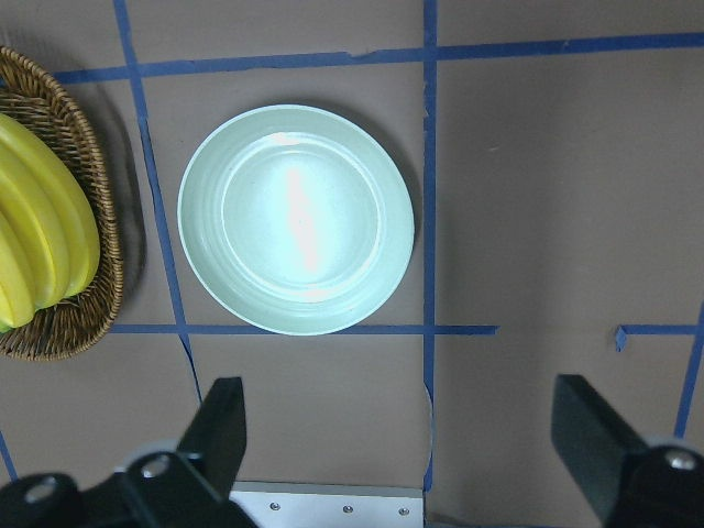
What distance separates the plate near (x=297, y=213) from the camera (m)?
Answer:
About 0.437 metres
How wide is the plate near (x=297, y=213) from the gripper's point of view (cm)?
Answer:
About 19.4 centimetres
